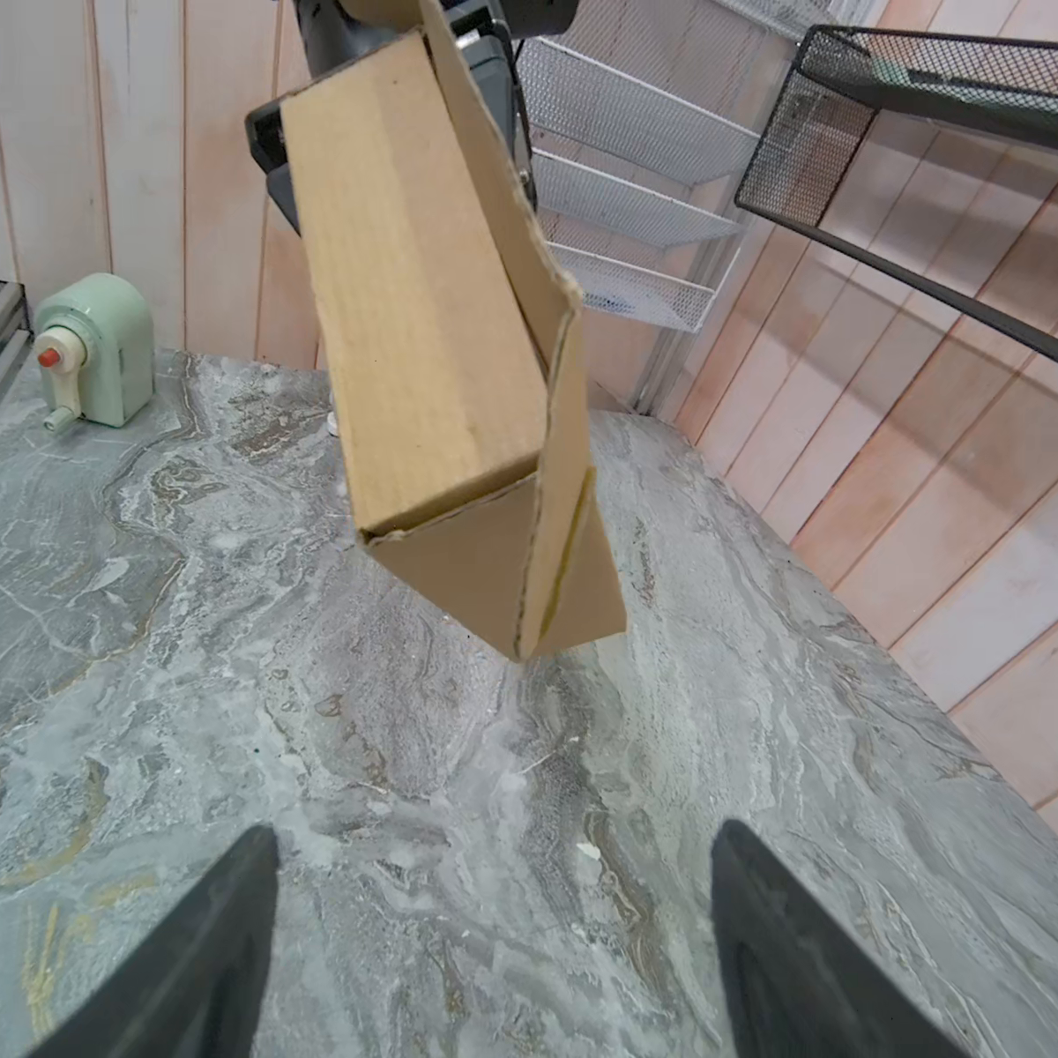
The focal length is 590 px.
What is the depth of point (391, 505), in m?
0.120
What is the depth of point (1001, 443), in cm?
49.9
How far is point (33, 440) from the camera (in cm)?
42.0
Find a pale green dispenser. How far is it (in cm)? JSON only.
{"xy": [95, 339], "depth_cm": 41.1}
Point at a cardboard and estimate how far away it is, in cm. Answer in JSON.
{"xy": [448, 302], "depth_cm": 13.5}
